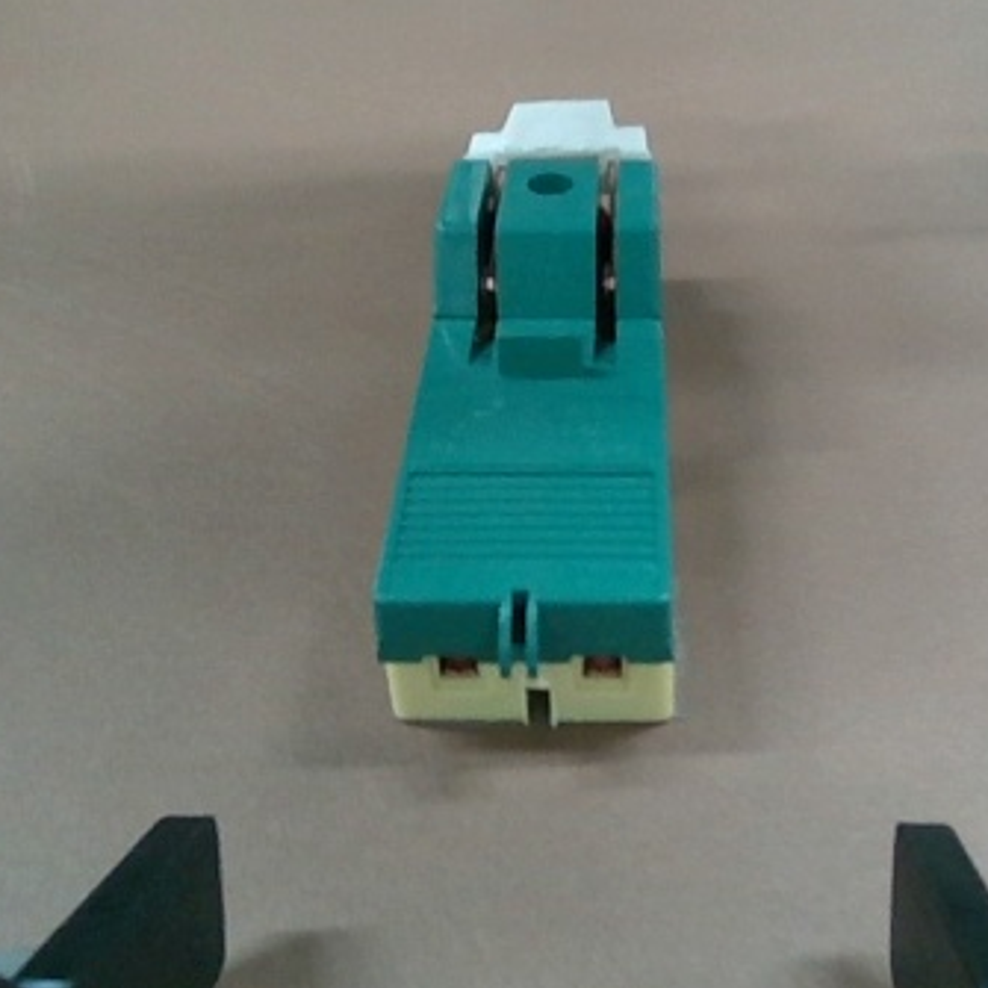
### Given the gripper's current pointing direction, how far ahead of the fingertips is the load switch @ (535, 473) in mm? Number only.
20

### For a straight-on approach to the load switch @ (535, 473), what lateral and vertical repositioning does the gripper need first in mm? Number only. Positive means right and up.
[-4, +58]

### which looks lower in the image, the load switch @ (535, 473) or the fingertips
the fingertips

